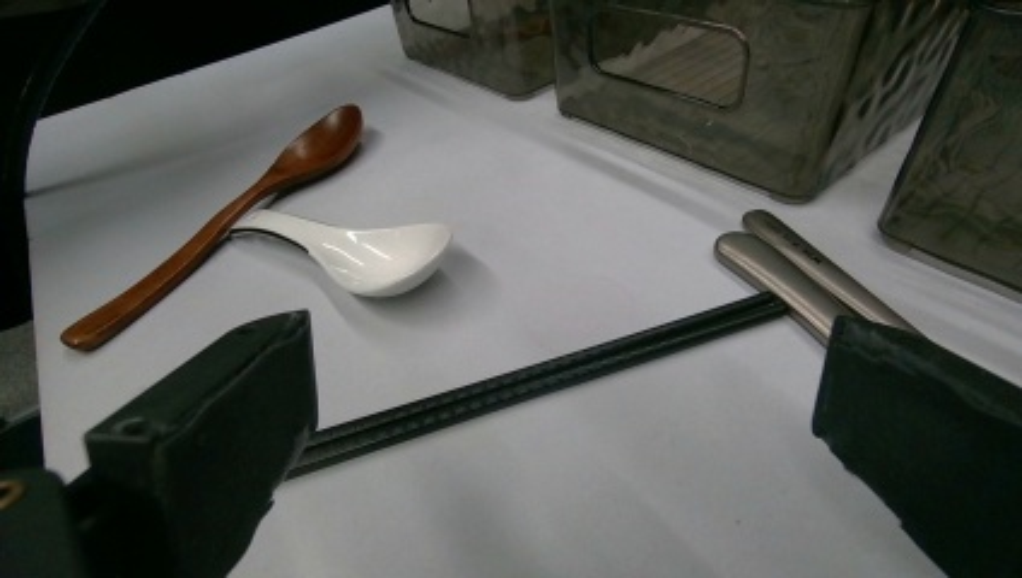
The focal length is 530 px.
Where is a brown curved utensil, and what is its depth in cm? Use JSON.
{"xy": [324, 145], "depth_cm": 28.4}
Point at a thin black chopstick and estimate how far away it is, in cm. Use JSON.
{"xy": [343, 441], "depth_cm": 16.1}
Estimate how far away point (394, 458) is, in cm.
15.6
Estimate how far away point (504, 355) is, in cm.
17.9
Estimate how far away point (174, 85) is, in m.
0.457
